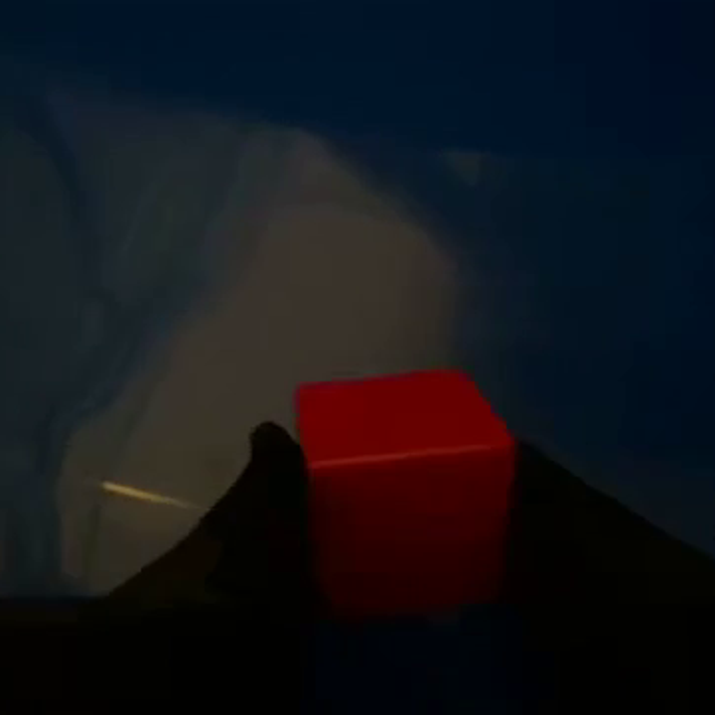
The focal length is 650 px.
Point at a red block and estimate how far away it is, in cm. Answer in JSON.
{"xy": [404, 433], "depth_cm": 9.7}
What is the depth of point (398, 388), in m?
0.11
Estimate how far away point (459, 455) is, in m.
0.09
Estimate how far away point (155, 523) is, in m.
0.14
